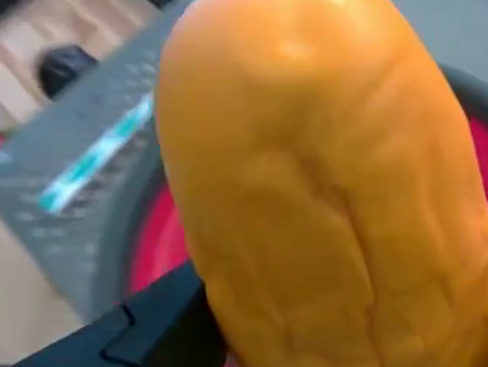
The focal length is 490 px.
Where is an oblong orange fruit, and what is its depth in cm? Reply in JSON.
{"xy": [331, 202], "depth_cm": 6.7}
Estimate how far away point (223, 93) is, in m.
0.06
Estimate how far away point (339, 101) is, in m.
0.06
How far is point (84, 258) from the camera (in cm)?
28.2
